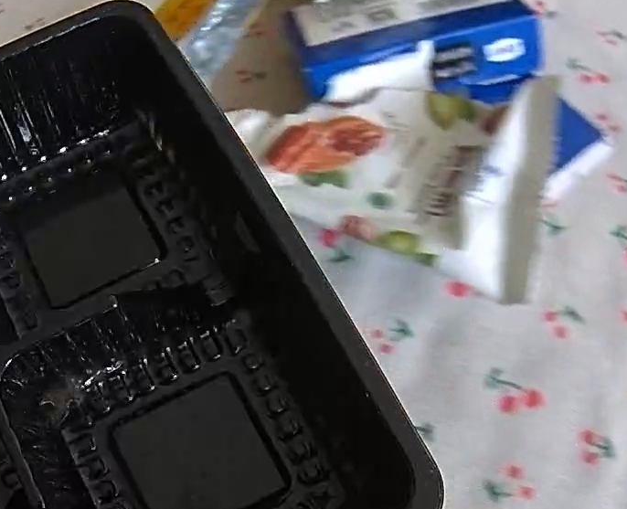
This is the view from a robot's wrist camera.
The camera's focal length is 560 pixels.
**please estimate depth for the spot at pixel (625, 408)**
19.4 centimetres.

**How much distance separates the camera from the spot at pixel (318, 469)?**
11.9 centimetres.

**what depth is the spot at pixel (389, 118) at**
22.3 centimetres.

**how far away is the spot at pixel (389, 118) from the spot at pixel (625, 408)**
12.2 centimetres.

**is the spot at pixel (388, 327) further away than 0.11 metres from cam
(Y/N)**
Y.

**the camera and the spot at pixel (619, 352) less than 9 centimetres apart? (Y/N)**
N.

